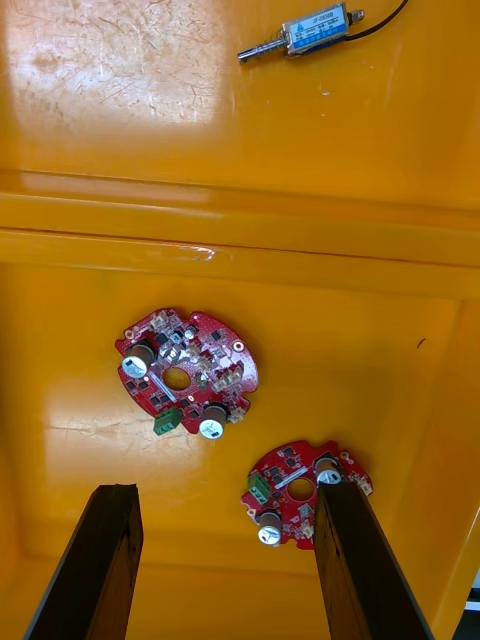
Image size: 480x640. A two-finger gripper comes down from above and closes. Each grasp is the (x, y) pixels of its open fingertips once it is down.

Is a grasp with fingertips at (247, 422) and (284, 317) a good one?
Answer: No

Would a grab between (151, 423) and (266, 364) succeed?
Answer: Yes

